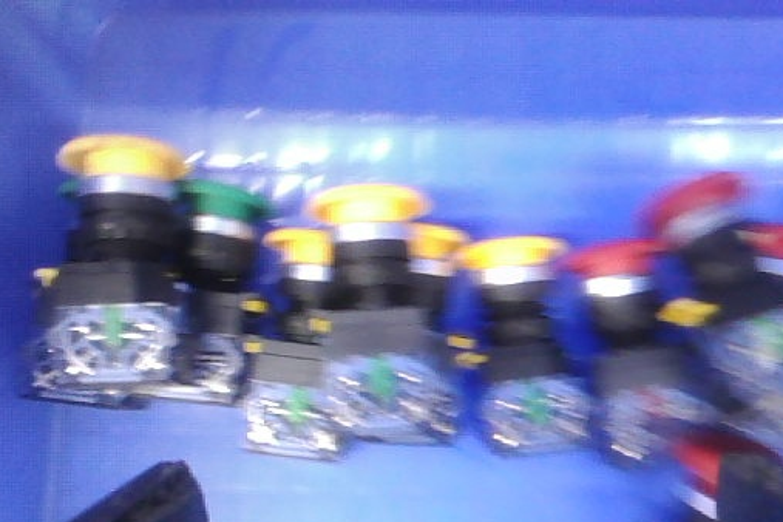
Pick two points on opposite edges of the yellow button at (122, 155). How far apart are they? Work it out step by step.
Actual size ≈ 1.2 cm
Endpoints: (122, 172), (124, 134)
Size in pixels = √((124 − 122)² + (172 − 134)²) = 38 px
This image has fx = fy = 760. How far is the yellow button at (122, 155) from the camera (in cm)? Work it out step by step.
Distance = focal length × actual size / size in pixels = 760 × 1.2 / 38 = 24.0 cm
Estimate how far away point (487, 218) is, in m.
0.297
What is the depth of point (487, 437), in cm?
26.8
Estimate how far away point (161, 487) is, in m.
0.092
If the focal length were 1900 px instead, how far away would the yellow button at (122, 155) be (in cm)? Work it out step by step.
Distance = focal length × actual size / size in pixels = 1900 × 1.2 / 38 = 60.0 cm
